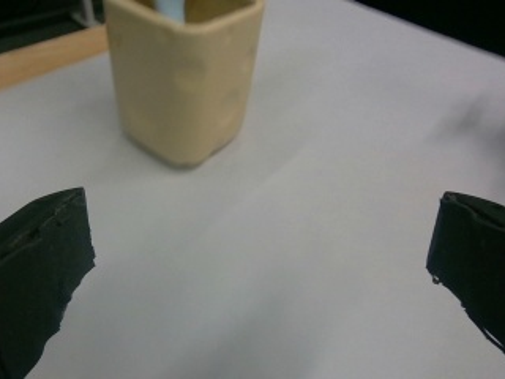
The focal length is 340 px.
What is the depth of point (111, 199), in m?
0.238
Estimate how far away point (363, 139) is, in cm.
32.0
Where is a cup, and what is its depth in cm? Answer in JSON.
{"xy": [183, 75], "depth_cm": 20.2}
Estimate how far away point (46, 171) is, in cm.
24.7
